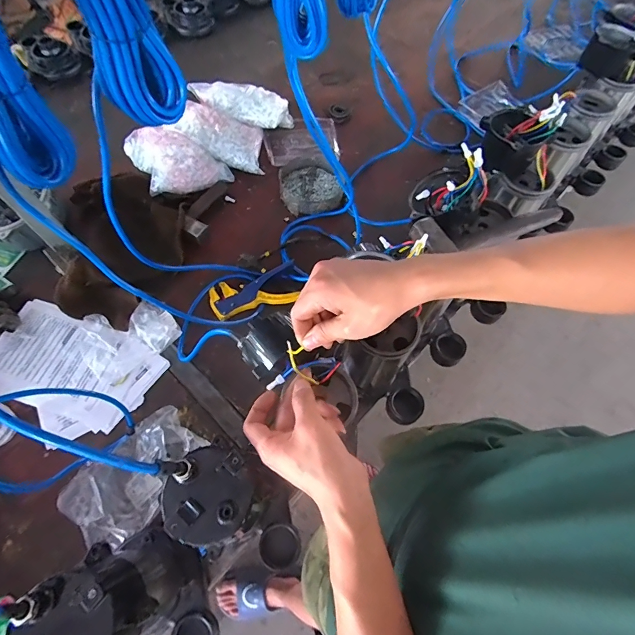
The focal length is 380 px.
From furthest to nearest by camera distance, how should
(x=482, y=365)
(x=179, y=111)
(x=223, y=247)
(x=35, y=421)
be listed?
(x=482, y=365) > (x=223, y=247) > (x=35, y=421) > (x=179, y=111)

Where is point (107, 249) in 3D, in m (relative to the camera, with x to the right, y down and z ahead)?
(-0.388, -0.125, 0.699)

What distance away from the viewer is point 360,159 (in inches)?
36.66

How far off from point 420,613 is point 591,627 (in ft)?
0.45

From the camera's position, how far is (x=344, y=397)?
1.523 feet

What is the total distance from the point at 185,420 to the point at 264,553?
225 millimetres

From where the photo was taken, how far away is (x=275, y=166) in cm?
87.2

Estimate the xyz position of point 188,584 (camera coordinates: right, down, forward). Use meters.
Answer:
(-0.166, 0.345, 0.488)

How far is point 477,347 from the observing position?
1535mm

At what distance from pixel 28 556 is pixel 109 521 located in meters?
0.12

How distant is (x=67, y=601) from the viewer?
0.31m

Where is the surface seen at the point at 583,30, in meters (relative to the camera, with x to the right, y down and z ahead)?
(0.839, -0.905, 1.192)

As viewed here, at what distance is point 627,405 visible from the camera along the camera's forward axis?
1.57 metres

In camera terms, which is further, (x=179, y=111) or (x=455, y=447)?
(x=455, y=447)

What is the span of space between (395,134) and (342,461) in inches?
38.88

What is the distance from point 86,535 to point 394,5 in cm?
158.0

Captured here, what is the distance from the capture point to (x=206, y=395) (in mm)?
620

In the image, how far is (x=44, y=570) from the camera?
0.52m

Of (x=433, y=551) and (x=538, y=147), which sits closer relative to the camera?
(x=433, y=551)

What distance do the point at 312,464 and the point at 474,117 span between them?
3.279 feet

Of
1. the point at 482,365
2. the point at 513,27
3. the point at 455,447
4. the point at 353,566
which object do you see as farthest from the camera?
the point at 482,365

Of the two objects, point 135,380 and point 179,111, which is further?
point 135,380

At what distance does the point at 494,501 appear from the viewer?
12.14 inches
